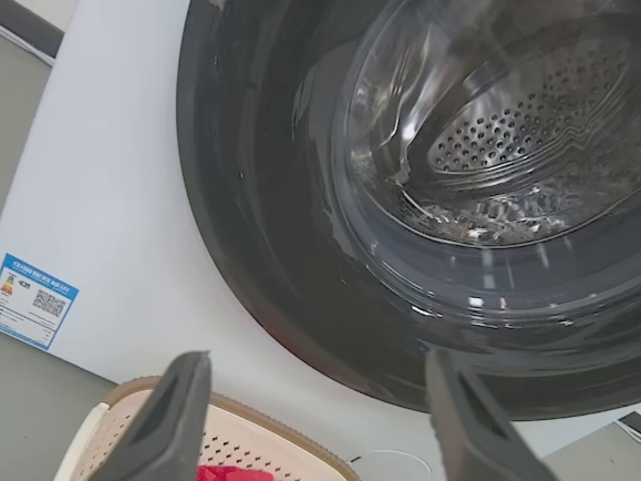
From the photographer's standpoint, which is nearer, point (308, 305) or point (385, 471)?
point (308, 305)

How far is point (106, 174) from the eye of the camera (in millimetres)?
409

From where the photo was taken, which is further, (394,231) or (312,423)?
(312,423)

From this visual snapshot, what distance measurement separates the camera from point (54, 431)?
51.7 cm

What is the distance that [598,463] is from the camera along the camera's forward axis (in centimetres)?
109.1

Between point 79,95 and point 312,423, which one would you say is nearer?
point 79,95

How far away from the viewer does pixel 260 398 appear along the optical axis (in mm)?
563

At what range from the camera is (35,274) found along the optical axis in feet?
1.56

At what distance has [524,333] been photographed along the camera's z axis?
1.473ft

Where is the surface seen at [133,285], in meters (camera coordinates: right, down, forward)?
(-0.167, 0.040, 0.476)

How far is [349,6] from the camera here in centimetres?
32.1

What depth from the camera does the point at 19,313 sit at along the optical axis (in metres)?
0.51

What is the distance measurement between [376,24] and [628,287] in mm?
294

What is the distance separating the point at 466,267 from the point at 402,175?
104 millimetres

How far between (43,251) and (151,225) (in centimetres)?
10.6

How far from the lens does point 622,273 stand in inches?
17.28

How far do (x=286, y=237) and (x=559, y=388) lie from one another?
269 mm

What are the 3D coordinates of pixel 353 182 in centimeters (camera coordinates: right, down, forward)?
(2.4, -4.3, 40.7)

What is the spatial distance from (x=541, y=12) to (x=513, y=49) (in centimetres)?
2.8

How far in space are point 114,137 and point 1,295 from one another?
0.22 meters

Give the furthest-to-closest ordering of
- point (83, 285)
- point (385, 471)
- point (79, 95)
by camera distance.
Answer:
point (385, 471), point (83, 285), point (79, 95)

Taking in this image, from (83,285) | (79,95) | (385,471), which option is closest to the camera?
(79,95)

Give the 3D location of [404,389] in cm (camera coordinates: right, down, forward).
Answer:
(7.4, 13.4, 47.3)
